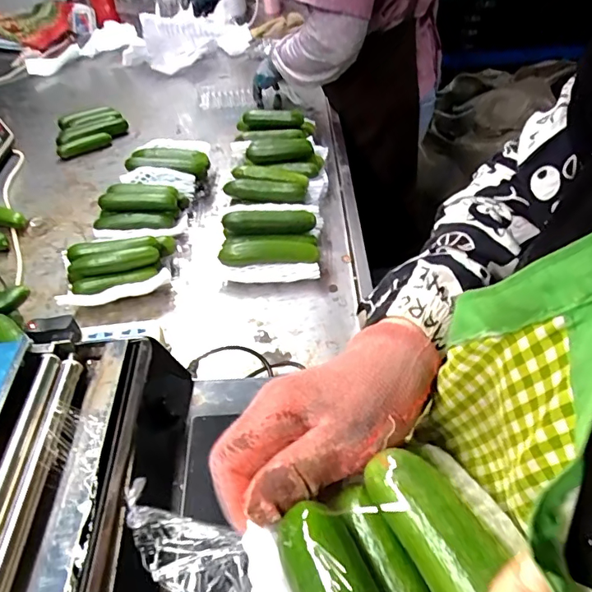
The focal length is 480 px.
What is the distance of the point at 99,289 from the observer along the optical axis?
0.653 metres

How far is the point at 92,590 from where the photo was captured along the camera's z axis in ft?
0.878

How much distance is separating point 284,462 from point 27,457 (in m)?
0.216

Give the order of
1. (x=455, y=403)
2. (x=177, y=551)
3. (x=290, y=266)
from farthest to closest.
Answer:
(x=290, y=266) > (x=455, y=403) > (x=177, y=551)

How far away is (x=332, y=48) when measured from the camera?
2.610 feet

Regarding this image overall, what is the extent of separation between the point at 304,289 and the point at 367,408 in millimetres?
459

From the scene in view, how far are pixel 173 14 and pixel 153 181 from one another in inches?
25.80

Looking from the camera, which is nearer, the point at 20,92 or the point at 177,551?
the point at 177,551

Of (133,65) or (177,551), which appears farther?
(133,65)

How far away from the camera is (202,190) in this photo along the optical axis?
0.847 metres

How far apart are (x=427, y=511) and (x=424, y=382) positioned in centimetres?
7.2

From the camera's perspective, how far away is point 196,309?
67.2 centimetres

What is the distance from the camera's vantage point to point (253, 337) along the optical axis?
24.63 inches

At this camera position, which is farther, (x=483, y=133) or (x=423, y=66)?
(x=483, y=133)

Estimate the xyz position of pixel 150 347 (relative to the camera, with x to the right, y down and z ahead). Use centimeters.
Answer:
(-12.1, 4.3, 39.5)

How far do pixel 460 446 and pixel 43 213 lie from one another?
2.629 feet

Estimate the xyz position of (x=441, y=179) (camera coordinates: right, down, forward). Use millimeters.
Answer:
(426, -342, 1396)

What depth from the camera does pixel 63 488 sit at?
12.35 inches

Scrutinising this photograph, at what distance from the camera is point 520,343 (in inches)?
7.94

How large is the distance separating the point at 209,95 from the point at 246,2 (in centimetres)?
36.2

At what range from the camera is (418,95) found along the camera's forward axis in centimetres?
97.5

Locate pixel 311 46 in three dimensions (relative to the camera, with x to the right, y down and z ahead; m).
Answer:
(0.025, -0.412, 0.785)

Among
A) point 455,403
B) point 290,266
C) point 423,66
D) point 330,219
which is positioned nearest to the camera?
point 455,403
